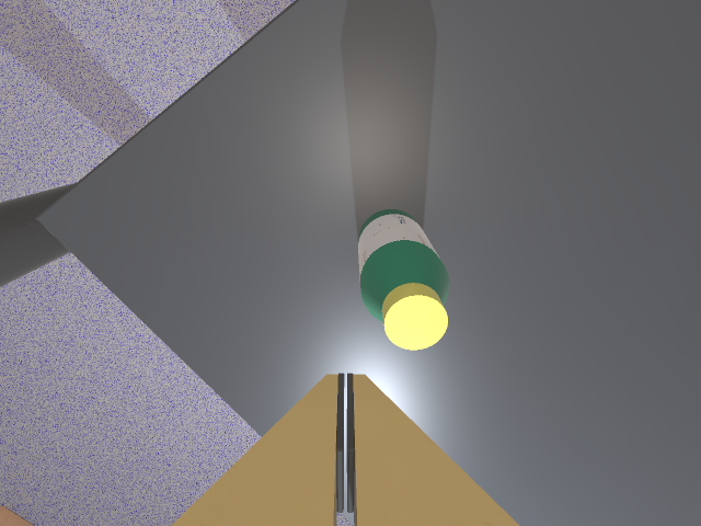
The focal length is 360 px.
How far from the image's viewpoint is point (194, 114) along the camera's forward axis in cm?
24.6

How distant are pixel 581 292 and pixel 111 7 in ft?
3.361

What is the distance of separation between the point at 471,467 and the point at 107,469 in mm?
1478

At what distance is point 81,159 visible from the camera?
89.9cm

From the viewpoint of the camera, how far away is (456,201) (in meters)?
0.269

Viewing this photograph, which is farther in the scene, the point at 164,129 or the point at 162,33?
the point at 162,33

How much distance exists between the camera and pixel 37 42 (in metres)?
0.802

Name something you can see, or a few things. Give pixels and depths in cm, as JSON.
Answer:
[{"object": "bottle", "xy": [402, 279], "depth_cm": 18.1}]

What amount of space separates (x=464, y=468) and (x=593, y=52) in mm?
379

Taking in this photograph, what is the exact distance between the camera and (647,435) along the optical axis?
0.360m

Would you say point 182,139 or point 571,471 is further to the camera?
point 571,471

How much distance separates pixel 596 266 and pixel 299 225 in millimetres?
237

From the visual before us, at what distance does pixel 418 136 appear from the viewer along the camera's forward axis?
0.825ft

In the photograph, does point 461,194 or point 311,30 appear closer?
point 311,30

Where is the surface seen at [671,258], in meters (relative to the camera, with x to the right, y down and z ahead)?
(0.254, -0.004, 0.287)

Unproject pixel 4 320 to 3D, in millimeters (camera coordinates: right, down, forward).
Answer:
(-1024, 170, 1076)

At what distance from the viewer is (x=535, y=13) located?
0.224m

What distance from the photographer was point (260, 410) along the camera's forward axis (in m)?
0.347
